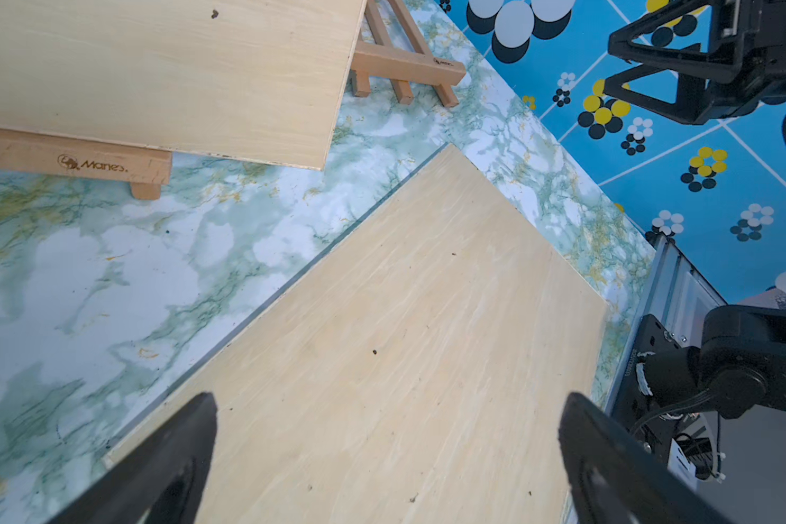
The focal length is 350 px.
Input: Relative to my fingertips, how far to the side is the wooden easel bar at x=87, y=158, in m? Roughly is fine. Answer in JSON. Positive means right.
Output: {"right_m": -0.20}
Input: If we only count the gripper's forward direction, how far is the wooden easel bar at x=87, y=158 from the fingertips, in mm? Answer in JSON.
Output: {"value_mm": 165}
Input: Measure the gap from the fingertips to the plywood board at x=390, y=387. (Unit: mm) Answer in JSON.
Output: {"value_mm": 226}
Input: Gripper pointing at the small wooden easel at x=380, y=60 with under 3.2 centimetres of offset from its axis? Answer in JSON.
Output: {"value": false}
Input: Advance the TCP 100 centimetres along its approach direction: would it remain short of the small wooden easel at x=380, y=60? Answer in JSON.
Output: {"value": false}
